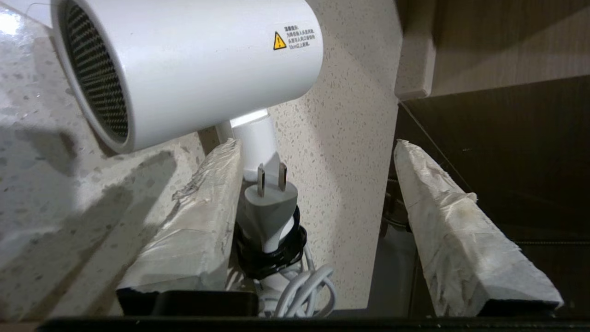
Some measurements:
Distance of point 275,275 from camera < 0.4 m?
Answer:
Yep
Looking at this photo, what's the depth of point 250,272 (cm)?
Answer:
~18.1 cm
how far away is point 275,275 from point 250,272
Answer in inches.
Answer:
~0.6 in
